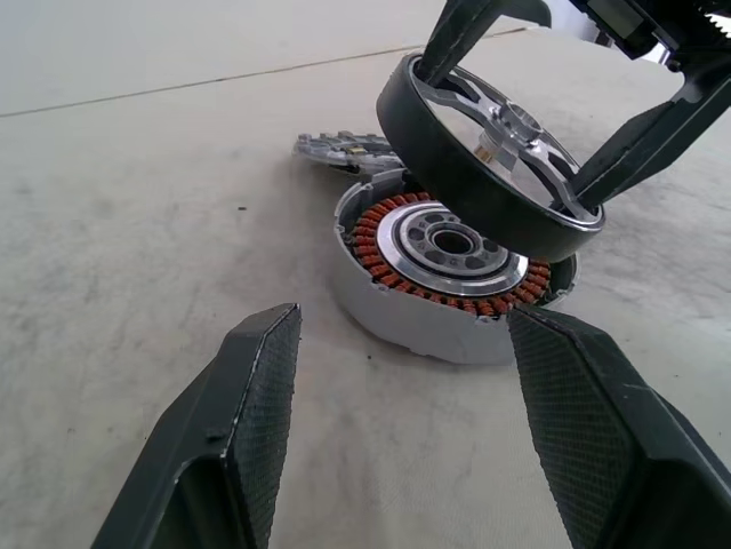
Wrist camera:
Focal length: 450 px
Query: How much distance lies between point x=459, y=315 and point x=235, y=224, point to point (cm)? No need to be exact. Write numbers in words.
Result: nine centimetres
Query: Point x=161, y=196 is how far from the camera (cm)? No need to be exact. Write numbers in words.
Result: seventeen centimetres
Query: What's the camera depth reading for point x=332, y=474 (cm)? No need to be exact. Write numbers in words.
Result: ten centimetres
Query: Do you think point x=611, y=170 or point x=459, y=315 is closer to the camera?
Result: point x=459, y=315
